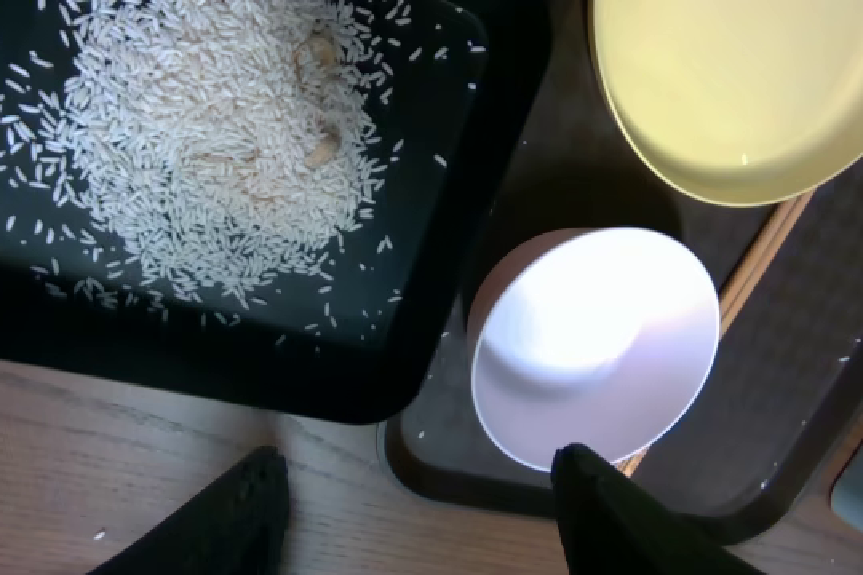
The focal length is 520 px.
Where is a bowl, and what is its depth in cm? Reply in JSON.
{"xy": [592, 328], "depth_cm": 27.3}
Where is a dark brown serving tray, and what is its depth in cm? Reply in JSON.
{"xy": [833, 310], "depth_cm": 31.2}
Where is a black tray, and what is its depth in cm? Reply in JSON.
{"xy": [342, 376], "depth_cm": 24.9}
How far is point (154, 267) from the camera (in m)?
0.221
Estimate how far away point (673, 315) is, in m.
0.250
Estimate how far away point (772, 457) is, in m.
0.345
